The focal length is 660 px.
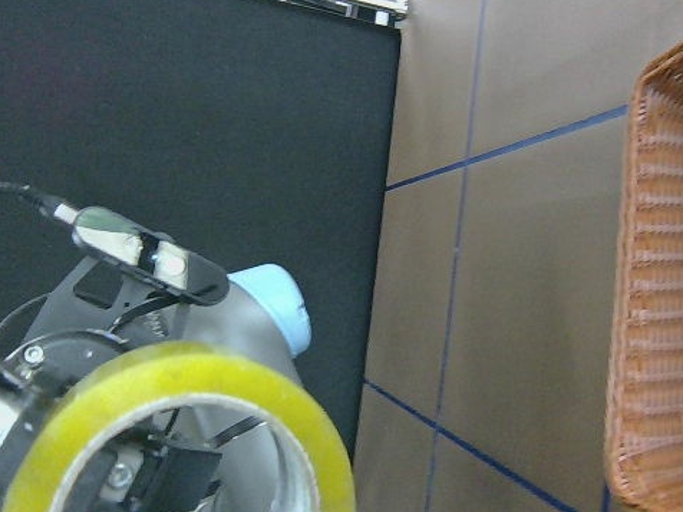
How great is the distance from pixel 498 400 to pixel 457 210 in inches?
12.42

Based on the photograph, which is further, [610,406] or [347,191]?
[347,191]

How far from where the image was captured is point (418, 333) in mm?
1109

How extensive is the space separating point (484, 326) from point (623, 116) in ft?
1.125

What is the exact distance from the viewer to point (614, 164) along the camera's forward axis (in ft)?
2.109

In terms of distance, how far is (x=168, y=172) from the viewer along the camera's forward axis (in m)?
1.297

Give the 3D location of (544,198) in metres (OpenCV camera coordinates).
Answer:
(0.237, -0.067, 0.763)

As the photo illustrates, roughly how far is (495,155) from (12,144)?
34.36 inches

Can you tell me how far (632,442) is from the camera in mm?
498

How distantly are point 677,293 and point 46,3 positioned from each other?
47.19 inches

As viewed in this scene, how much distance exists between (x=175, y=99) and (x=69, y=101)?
0.189m

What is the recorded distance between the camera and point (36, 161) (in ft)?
4.073

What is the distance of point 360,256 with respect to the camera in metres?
1.379

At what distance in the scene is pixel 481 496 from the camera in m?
0.832

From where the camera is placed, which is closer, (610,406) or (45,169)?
(610,406)

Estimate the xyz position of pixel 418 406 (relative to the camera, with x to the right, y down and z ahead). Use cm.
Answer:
(12.5, 24.5, 107.2)

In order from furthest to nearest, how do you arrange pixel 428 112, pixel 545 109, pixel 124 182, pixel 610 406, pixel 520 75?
pixel 124 182
pixel 428 112
pixel 520 75
pixel 545 109
pixel 610 406

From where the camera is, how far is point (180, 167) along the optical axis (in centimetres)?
130.3

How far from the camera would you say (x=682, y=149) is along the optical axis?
0.514 metres

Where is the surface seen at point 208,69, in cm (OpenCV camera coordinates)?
(-25.9, -36.5, 131.4)

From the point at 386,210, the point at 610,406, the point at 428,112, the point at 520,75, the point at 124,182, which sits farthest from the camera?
the point at 386,210

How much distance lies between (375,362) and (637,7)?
33.36 inches

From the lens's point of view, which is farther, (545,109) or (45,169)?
(45,169)
